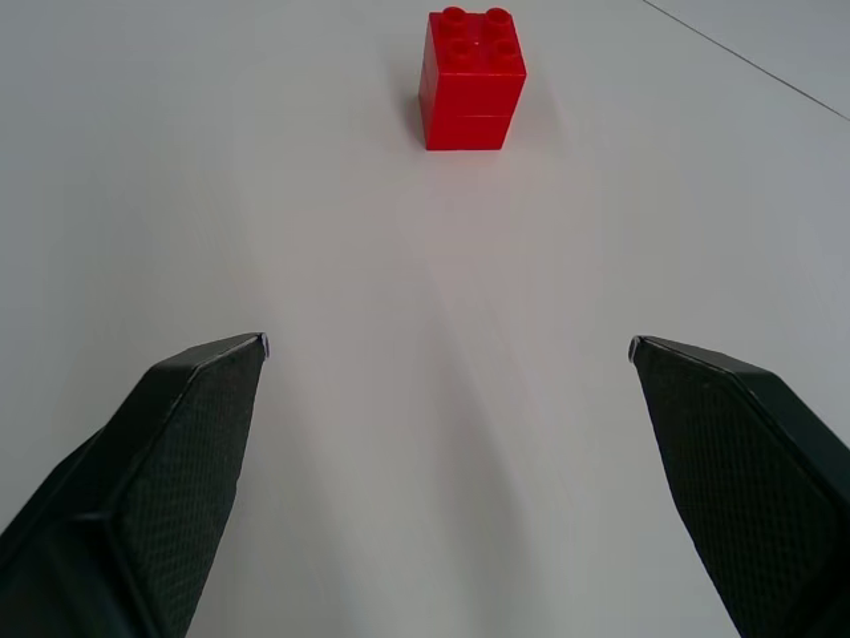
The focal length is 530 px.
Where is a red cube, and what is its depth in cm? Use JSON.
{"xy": [472, 79], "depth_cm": 17.4}
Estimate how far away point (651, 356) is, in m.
0.09
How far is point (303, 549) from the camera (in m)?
0.13
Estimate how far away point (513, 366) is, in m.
0.16
